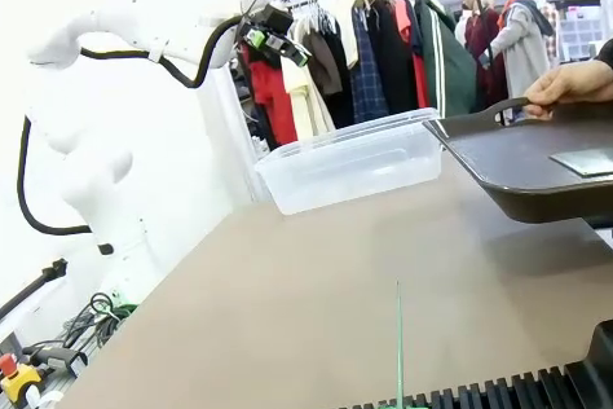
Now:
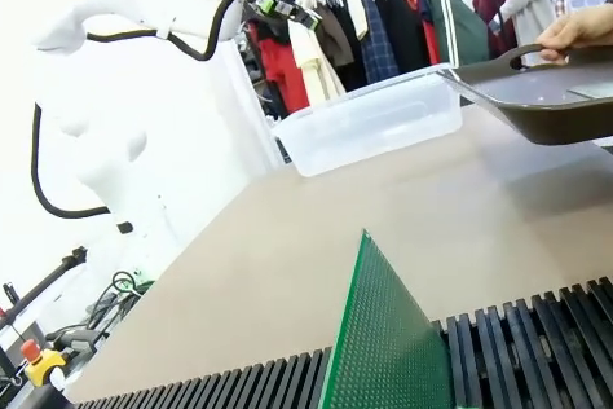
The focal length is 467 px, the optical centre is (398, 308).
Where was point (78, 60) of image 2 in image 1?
[70, 75]
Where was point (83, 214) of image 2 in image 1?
[65, 231]
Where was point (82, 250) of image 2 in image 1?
[62, 262]
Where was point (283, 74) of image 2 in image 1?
[272, 97]
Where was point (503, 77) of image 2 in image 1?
[487, 131]
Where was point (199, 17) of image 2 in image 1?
[192, 42]
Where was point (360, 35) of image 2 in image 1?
[350, 64]
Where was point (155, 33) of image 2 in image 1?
[147, 55]
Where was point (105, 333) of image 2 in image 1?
[81, 353]
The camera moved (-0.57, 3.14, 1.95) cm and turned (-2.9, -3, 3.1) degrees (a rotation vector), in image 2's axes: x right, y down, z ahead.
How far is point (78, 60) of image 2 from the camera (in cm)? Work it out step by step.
In image 1: (70, 75)
Lens distortion: too large to triangulate
Depth ≈ 75.8 cm
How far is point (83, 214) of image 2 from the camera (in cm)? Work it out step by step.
In image 1: (65, 231)
Lens distortion: too large to triangulate
Depth ≈ 87.8 cm
